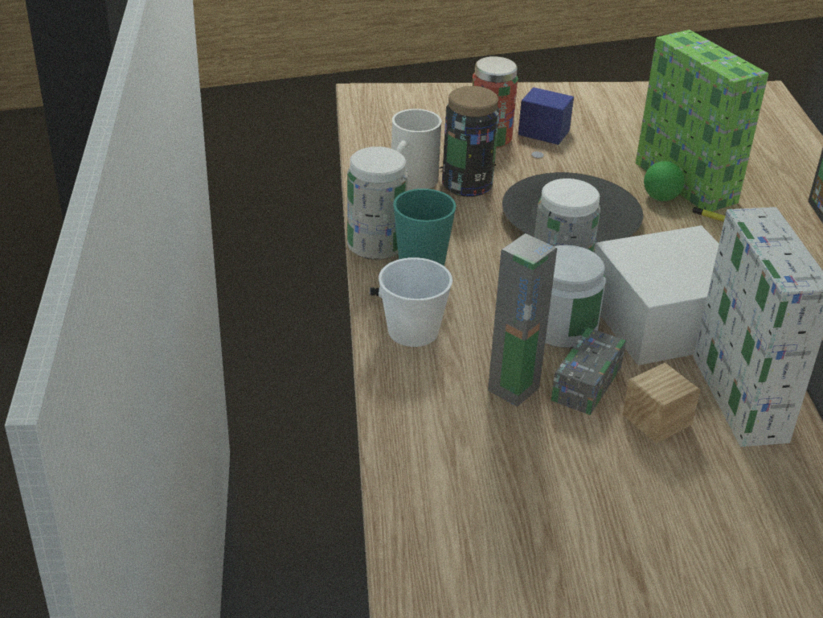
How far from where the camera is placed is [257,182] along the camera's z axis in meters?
3.339

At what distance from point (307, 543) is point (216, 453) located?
0.284m

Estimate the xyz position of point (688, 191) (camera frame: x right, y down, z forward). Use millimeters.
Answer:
(398, -168, 1676)

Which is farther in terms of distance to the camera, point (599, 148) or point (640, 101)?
point (640, 101)

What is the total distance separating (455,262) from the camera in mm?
1537

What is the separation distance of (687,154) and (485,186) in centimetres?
28.9

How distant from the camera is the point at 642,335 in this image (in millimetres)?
1352

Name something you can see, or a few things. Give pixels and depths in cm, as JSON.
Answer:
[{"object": "box", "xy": [760, 325], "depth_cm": 120.1}]

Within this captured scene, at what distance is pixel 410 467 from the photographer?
1229 mm

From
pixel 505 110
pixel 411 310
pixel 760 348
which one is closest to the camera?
pixel 760 348

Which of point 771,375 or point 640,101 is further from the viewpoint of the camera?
point 640,101

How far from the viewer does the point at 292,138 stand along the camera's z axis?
355.5 centimetres

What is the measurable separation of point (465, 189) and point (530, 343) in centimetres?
44.5

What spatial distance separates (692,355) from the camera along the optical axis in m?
1.396

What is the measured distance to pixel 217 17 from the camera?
368.2 cm

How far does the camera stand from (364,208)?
1.485 metres

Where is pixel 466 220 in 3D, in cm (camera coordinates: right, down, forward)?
(7.6, -12.3, 162.2)

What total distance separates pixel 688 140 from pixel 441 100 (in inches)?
17.47
